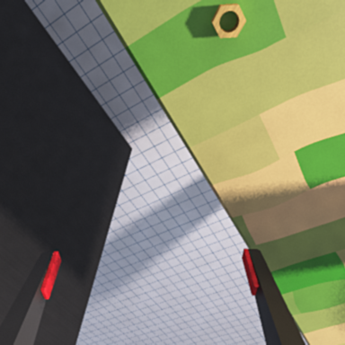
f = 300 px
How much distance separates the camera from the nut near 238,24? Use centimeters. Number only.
10.0
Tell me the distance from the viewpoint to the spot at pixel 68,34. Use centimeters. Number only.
73.7
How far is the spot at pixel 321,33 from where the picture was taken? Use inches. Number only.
4.1
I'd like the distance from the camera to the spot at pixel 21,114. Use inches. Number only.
20.6
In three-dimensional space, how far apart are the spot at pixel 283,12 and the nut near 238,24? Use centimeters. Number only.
1.7
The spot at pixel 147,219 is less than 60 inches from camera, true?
yes
